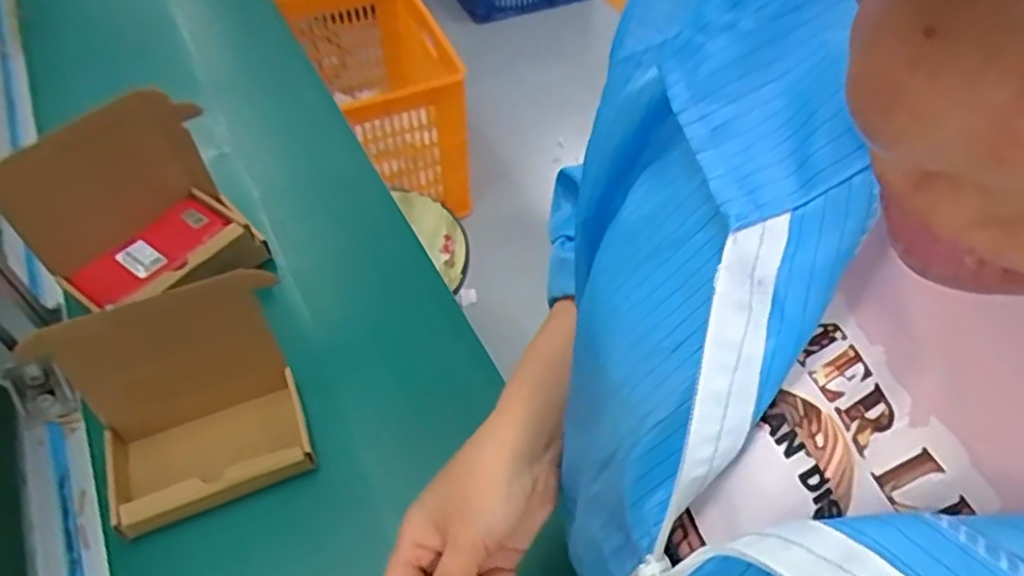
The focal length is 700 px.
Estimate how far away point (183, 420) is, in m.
0.431
